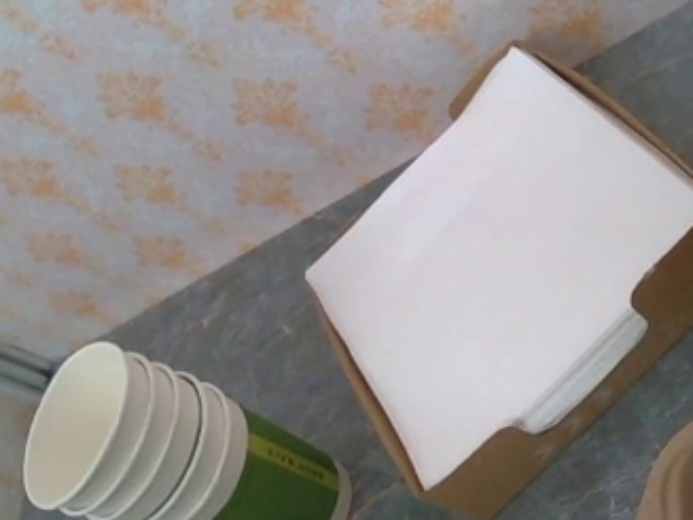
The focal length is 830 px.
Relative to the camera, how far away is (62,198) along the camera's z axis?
2.396 ft

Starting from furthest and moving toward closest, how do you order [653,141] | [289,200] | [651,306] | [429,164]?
[289,200]
[429,164]
[653,141]
[651,306]

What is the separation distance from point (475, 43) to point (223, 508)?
334 millimetres

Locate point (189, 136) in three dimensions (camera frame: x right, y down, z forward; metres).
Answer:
(-0.115, -0.090, 0.656)

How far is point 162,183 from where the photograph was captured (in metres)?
0.703

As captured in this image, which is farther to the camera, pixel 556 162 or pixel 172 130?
pixel 172 130

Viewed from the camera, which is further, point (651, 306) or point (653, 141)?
point (653, 141)

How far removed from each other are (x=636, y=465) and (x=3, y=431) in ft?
2.474

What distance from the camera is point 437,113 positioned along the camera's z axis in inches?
24.08

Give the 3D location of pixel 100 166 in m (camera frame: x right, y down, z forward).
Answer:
(-0.190, -0.071, 0.693)

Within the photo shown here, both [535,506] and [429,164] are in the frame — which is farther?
[429,164]

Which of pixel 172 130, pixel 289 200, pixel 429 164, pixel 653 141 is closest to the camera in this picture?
pixel 653 141

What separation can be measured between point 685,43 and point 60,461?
0.428 m

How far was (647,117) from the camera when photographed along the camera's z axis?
0.487 metres

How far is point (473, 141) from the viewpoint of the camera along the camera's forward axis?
1.681 ft

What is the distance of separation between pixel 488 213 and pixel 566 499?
16.7 centimetres

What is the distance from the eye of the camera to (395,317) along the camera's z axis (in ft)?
1.601

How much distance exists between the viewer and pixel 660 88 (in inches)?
19.34

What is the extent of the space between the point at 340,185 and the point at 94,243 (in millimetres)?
241

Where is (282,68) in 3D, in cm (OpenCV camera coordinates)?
(-4.1, -12.9, 59.4)

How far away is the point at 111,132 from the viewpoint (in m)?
0.660

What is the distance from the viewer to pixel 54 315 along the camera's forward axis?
89.0 centimetres

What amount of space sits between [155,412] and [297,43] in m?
0.274
